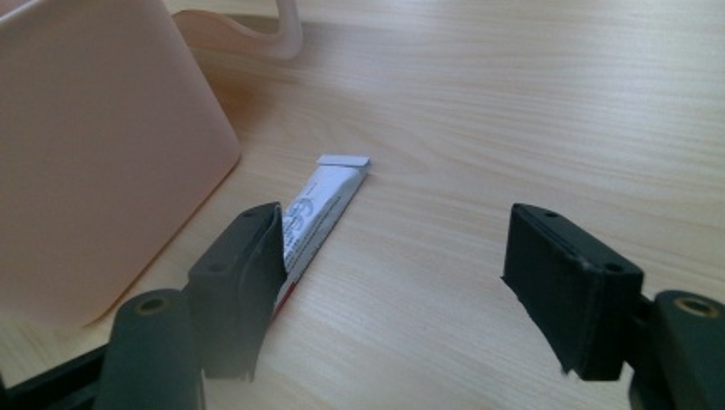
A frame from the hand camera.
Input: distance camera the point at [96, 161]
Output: Estimated at 16.8 centimetres.
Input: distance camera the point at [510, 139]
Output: Estimated at 22.1 centimetres.
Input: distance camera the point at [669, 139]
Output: Estimated at 19.9 centimetres.
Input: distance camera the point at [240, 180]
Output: Estimated at 24.1 centimetres.
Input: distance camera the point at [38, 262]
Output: Estimated at 15.9 centimetres.
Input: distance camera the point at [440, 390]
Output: Estimated at 15.0 centimetres.
